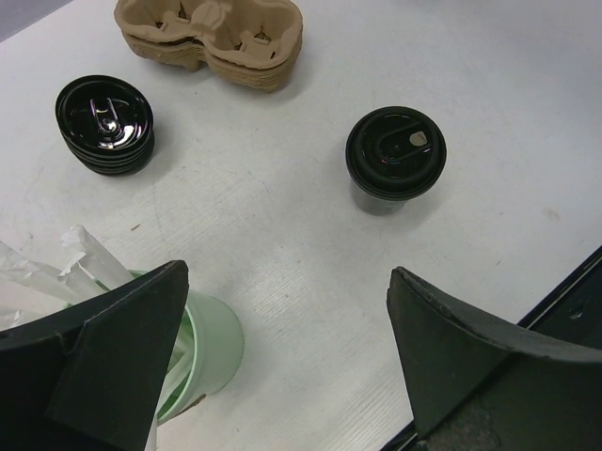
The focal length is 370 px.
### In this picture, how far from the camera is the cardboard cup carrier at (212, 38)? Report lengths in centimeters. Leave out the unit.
42

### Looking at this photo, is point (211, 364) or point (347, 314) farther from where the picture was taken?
point (347, 314)

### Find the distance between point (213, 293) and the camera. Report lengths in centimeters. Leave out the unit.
40

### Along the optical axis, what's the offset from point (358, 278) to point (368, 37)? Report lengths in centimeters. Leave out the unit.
9

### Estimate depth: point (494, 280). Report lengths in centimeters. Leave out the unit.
39

